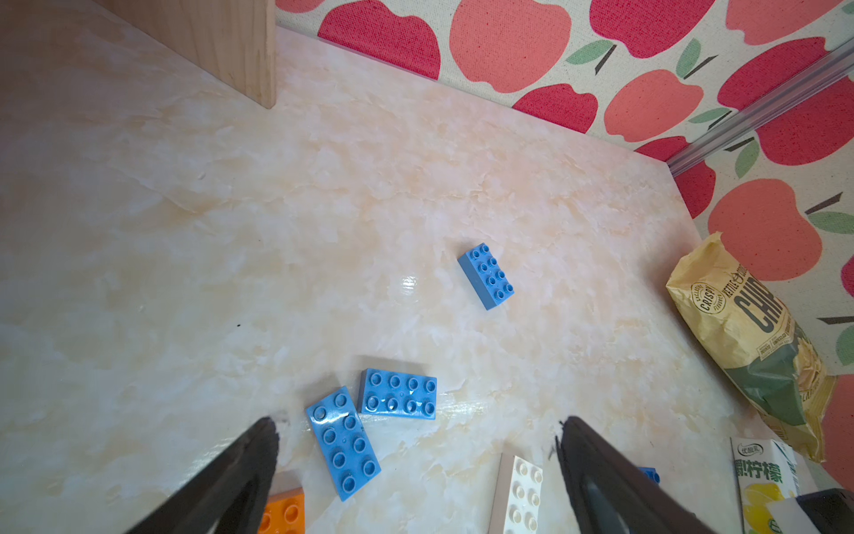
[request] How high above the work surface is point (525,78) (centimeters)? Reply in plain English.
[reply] Relative to the work surface, the height of point (525,78) is 3.1 cm.
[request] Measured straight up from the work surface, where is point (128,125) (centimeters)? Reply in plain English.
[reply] Measured up from the work surface, point (128,125) is at 0.0 cm.
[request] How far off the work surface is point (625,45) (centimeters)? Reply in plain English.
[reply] Measured up from the work surface, point (625,45) is at 12.7 cm.
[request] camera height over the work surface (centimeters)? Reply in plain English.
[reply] The camera is 27.2 cm above the work surface.
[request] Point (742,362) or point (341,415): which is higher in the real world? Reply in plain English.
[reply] Of point (742,362) and point (341,415), point (742,362) is higher.
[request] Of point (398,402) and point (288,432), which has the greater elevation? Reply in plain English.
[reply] The one that's higher is point (398,402).
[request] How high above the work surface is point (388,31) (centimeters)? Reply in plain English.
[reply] Measured up from the work surface, point (388,31) is at 1.9 cm.
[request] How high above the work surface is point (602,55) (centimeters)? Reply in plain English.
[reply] Measured up from the work surface, point (602,55) is at 10.3 cm.
